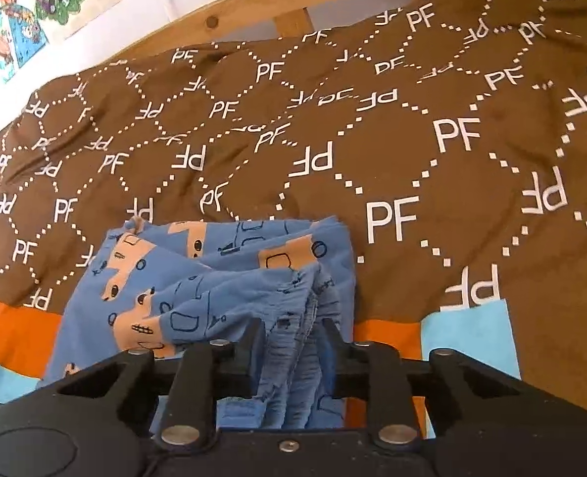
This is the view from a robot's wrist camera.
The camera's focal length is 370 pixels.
real distance the spot at pixel (354, 227) to the spot at pixel (186, 110): 32 cm
camera depth of the spot at pixel (186, 110): 45 cm
the spot at pixel (305, 3) depth value: 44 cm
the spot at pixel (133, 290) → the spot at pixel (218, 26) length: 43 cm
